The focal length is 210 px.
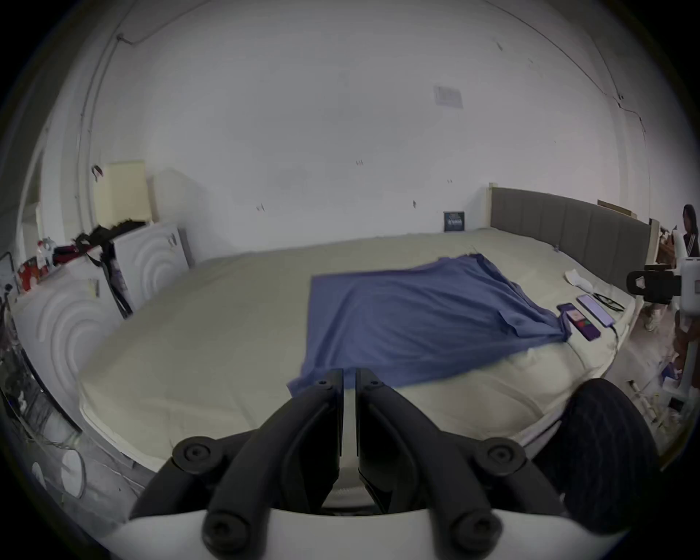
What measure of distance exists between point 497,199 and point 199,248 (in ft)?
6.896

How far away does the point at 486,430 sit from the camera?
0.675 ft

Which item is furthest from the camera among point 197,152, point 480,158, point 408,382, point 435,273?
point 480,158

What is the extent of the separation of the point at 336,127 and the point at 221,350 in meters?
1.260

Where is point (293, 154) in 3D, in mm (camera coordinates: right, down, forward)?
(-342, -758, 1065)

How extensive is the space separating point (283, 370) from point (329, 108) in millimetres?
1351

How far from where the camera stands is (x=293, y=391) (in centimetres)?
30.5

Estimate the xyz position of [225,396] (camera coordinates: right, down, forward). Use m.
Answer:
(-0.220, 0.204, 0.284)

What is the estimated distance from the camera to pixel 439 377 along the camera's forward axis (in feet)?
0.982

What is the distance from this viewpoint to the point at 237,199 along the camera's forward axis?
1.135m

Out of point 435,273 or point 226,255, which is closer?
point 435,273

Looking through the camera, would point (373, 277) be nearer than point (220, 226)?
Yes

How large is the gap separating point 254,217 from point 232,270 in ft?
1.551

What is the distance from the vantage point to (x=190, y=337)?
43.5 centimetres

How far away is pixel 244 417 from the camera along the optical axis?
252 millimetres

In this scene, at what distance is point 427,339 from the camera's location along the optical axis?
38.9cm

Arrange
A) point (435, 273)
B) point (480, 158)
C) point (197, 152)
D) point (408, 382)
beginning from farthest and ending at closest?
point (480, 158) → point (197, 152) → point (435, 273) → point (408, 382)

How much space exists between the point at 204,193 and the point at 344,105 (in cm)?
106.3

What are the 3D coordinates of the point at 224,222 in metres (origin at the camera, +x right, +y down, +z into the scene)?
(-0.839, -0.391, 1.183)

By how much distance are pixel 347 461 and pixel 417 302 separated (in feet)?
1.283

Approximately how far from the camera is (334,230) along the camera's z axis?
127.8 cm

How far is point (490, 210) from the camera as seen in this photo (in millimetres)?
1208
